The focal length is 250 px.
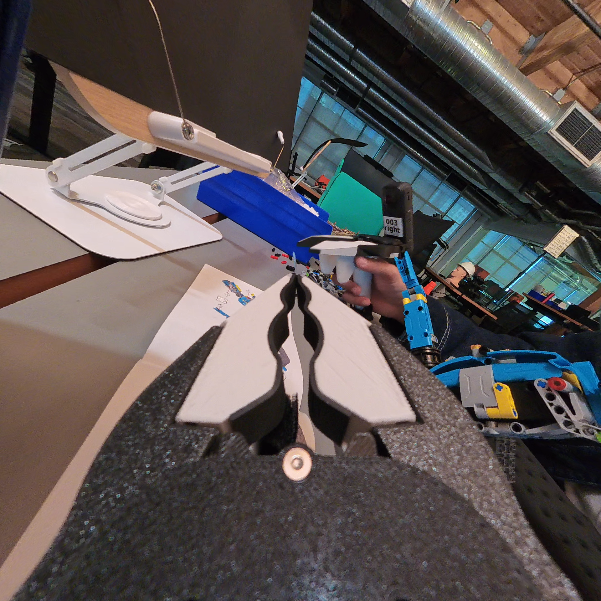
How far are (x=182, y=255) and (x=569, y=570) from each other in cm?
47.4

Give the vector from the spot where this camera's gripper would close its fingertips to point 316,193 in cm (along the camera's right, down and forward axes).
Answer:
(18.2, -116.6, 263.3)

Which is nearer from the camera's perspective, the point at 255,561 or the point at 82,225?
the point at 255,561

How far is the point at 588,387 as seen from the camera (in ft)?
0.518

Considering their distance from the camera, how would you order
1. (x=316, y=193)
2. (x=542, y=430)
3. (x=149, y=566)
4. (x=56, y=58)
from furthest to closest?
(x=316, y=193) > (x=542, y=430) > (x=56, y=58) > (x=149, y=566)

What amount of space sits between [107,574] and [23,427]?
130 millimetres

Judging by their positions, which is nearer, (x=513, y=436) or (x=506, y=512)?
(x=506, y=512)

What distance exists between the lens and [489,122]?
426.0 cm

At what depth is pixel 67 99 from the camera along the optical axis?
2675 mm

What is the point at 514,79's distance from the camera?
2707mm

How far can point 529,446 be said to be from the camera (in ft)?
1.171

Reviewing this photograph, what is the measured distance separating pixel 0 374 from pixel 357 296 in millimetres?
374

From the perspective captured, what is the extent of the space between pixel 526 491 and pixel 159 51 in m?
0.503

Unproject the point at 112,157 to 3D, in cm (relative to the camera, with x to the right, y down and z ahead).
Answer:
(-17.7, -13.4, 23.6)

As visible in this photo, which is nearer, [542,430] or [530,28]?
[542,430]

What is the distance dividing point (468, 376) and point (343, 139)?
1696 millimetres

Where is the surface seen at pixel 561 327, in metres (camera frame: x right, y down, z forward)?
(3.712, 0.381, 3.592)

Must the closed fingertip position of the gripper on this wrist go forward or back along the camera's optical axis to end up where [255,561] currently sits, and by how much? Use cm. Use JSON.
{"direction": "back", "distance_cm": 11.3}

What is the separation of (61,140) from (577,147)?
501.2 centimetres

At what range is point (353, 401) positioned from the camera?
0.224 ft

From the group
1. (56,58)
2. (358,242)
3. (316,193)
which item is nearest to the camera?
(56,58)

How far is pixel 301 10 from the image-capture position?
380mm

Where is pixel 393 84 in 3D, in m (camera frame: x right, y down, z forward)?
(1.690, -3.916, 4.575)

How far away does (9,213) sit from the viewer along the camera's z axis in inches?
8.51

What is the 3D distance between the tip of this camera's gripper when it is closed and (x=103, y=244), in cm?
21.8

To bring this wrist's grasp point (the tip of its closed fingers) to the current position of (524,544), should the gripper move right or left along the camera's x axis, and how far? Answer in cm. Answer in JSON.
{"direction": "right", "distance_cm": 3.9}

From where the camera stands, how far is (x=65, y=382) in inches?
5.58
